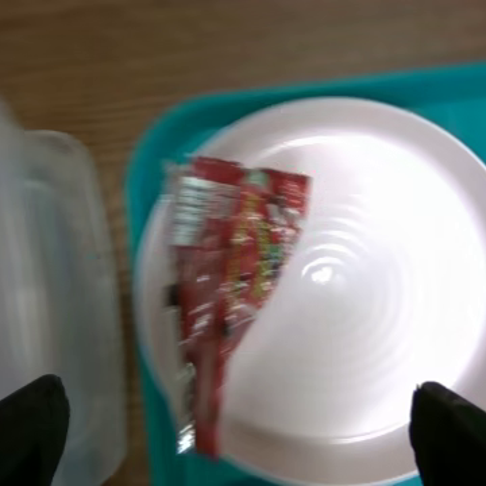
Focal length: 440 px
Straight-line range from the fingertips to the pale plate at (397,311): 154 millimetres.
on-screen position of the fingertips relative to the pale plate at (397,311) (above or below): Below.
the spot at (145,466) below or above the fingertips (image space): Below.
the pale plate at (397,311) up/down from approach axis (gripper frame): Down 58 millimetres.
